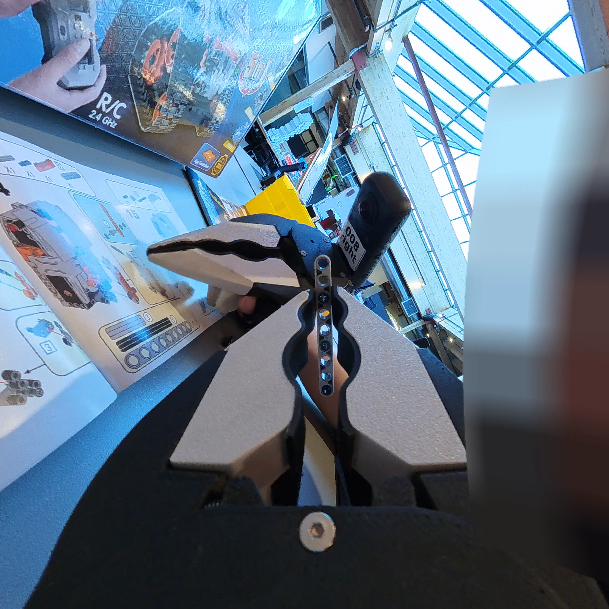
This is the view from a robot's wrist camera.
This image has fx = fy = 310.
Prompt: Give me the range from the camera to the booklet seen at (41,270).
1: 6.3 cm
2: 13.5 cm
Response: 2

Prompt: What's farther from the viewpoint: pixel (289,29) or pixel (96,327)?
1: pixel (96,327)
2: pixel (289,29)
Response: 2

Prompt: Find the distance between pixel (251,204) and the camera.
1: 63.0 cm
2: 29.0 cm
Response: 1

